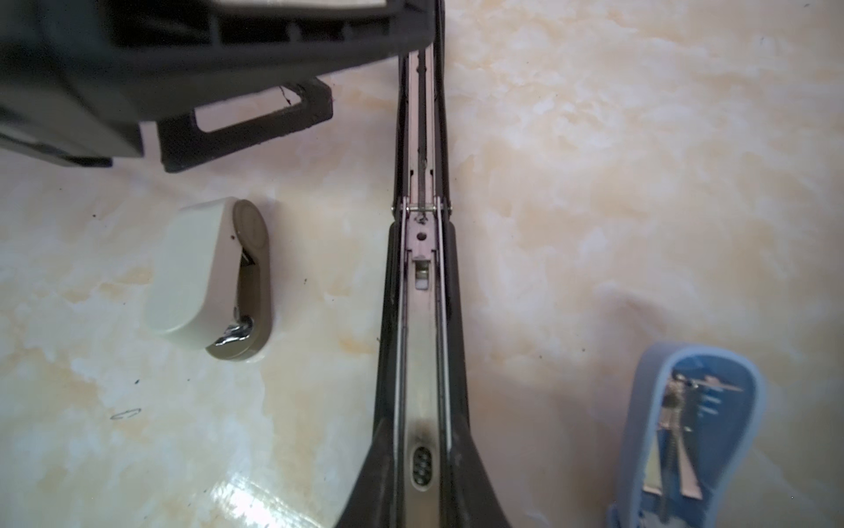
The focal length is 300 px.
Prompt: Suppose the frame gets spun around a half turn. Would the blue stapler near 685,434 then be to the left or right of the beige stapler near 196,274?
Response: Left.

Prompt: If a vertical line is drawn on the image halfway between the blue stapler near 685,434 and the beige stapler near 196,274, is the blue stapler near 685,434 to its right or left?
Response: Right.

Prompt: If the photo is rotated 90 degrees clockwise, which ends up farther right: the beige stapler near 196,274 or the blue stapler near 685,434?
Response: The beige stapler.

